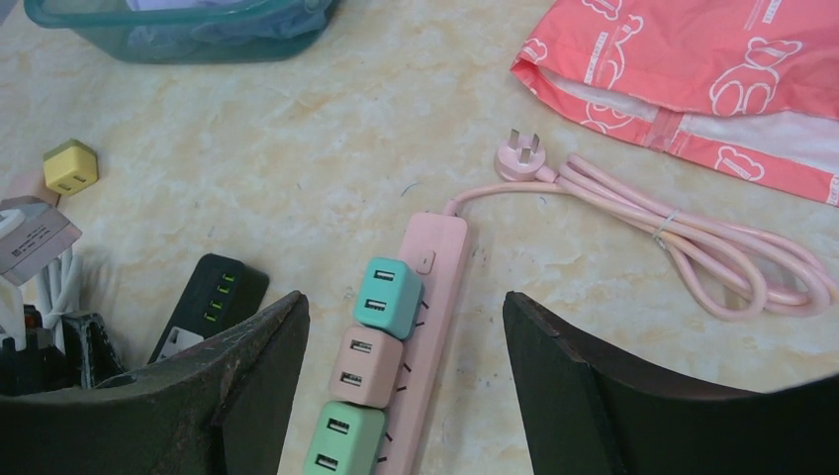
Query: Which way would a fan aimed from the plug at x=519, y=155 at the black power strip at x=226, y=289 push the air, left or right as seen by the camera?
Result: left
Query: If the robot pushed the green block at x=350, y=427 sideways toward the plug, would it push to the left or right, as seen by the camera?
Result: right
Query: If a strip of tape covers one side edge of the picture far enough to hide the pink power strip at x=435, y=241 but not the black power strip at x=226, y=289, which edge is it on: left or right?
Result: right
